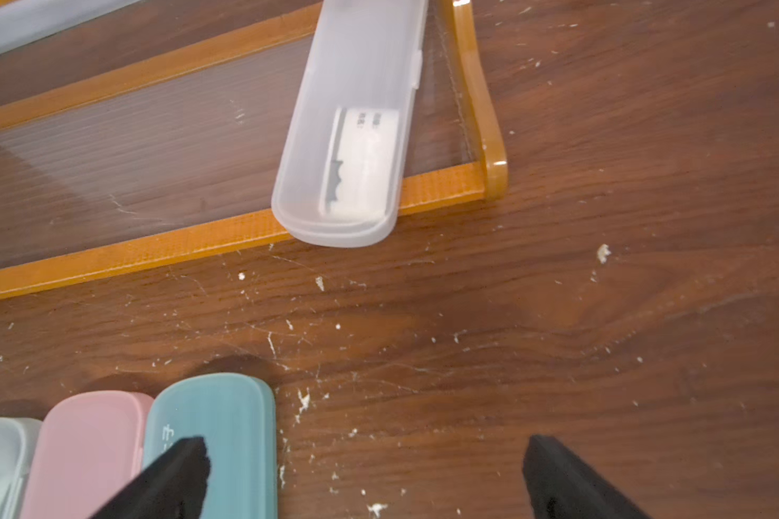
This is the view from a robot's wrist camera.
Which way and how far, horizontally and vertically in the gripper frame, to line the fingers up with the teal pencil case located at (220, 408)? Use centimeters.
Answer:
Move 7.3 cm left and 7.3 cm down.
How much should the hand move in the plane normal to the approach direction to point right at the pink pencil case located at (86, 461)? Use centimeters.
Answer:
Move 15.5 cm left and 10.6 cm down.
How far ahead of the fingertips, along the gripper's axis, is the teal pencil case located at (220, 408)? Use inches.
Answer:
Looks like 3.2 in.
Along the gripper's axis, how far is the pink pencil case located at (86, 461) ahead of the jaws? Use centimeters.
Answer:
About 7.2 cm.
